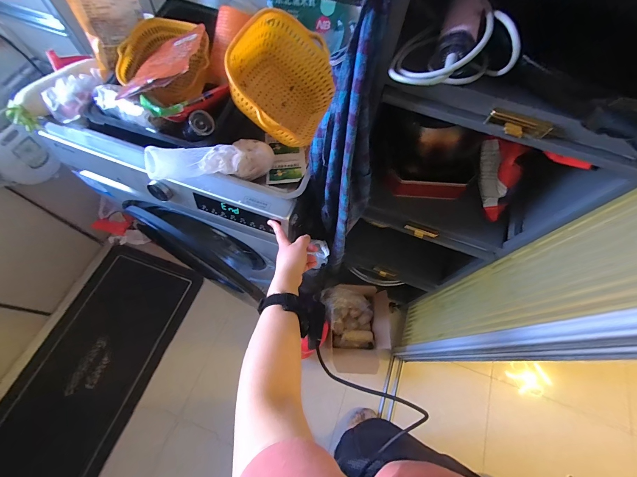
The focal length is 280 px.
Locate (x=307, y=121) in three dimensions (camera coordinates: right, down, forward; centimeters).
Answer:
(-2.5, -27.2, 64.7)

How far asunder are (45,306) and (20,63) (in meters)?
0.989

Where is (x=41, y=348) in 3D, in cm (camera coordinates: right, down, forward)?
(-127.0, 50.3, 127.5)

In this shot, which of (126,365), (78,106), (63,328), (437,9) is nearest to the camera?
(437,9)

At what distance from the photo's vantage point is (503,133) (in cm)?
37.7

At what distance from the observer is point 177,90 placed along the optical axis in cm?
53.6

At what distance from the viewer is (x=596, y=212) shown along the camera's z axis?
0.527 meters

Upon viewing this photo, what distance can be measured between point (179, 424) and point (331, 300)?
0.933 meters

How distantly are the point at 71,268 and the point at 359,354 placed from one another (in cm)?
145.2

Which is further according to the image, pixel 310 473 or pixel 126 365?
pixel 126 365

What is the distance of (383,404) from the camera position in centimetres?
122.3

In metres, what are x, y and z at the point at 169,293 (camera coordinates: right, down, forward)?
(-0.999, 0.372, 1.868)

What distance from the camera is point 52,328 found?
1.302 m

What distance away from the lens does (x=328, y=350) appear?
1.227m

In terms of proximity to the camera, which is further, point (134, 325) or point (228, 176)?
point (134, 325)

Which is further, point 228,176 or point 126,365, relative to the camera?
point 126,365

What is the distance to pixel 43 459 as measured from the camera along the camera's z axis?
1.116 m

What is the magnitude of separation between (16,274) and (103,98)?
108.7 cm

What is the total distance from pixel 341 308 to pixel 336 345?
16.7 centimetres

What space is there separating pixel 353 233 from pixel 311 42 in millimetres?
585

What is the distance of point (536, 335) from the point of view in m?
0.506

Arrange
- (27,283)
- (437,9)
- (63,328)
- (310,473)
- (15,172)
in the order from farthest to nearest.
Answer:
(63,328), (27,283), (15,172), (437,9), (310,473)

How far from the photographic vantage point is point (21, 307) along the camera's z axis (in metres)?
1.133
